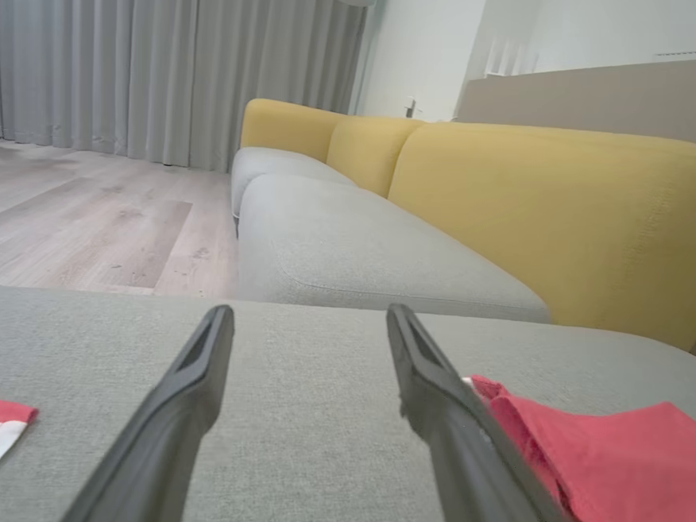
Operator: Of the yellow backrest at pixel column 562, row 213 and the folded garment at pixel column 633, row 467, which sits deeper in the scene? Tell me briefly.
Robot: The yellow backrest lies farther out.
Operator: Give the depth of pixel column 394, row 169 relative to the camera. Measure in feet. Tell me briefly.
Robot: Around 5.8 feet.
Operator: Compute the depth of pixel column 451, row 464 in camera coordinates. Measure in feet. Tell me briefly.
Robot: Maybe 0.2 feet.
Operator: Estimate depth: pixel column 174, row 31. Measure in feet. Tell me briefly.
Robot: About 9.9 feet.
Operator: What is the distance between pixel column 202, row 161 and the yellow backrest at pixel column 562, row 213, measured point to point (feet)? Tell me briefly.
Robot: About 10.5 feet apart.
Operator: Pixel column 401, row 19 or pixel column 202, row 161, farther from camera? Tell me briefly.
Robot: Pixel column 202, row 161 is the farther one.
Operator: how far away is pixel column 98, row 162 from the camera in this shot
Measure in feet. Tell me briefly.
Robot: Around 9.2 feet.
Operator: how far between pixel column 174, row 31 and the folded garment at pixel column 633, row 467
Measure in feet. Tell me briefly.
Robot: Straight line: 12.2 feet.
